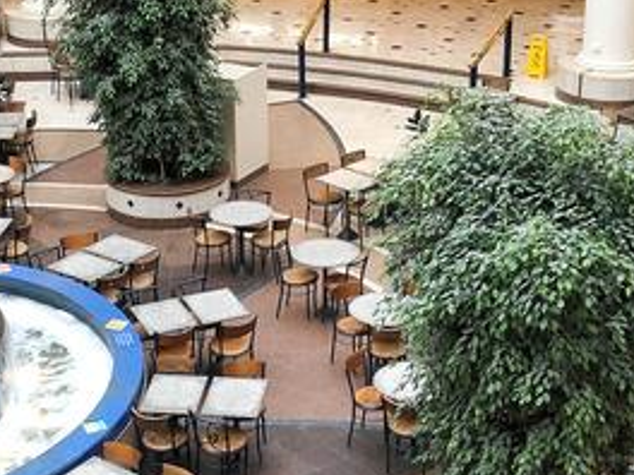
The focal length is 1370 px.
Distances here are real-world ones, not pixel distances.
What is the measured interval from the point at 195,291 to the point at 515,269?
6.68 m

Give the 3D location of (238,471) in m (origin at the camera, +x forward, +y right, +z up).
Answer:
(11.06, -0.62, -1.86)

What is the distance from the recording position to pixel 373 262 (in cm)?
1466

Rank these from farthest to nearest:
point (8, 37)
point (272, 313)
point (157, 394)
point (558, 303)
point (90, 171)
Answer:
point (8, 37) → point (90, 171) → point (272, 313) → point (157, 394) → point (558, 303)

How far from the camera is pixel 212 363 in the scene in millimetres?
12257

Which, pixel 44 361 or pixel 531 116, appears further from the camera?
pixel 44 361

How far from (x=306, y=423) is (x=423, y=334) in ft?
11.6

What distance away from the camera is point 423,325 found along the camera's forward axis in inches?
327

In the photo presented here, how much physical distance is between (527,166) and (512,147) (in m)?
0.15

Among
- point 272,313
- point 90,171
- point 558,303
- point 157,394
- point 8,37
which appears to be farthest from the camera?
point 8,37

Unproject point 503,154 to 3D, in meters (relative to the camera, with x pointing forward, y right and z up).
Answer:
(8.45, 1.14, 0.51)

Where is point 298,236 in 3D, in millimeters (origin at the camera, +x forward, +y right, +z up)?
(15078, -198, 15)

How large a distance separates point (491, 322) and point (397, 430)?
9.78ft

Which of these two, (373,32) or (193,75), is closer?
(193,75)

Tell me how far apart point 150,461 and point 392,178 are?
3697 mm

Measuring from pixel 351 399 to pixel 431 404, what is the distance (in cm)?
316

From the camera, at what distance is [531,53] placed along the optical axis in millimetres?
19101

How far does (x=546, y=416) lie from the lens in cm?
840

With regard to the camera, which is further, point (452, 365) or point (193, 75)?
point (193, 75)

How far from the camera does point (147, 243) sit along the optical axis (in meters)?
15.0

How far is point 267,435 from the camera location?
11546 millimetres

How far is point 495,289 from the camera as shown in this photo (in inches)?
310

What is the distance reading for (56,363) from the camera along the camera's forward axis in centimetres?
1192
